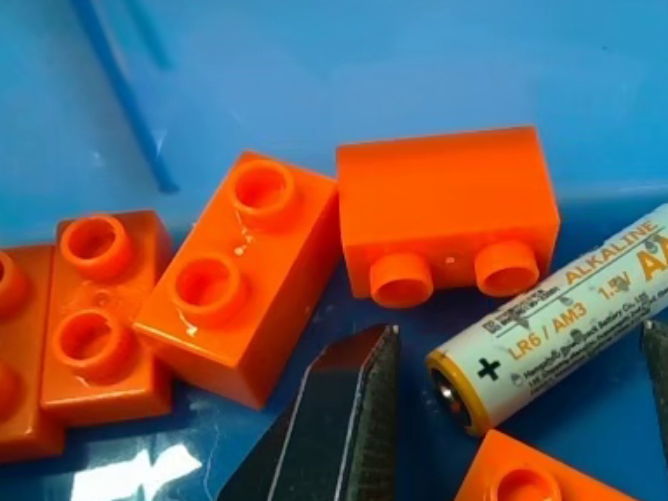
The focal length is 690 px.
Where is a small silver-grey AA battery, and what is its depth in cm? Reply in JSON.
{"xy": [574, 315], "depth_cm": 10.0}
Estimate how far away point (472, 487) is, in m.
0.09
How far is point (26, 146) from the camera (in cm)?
10.2
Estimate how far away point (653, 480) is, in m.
0.10
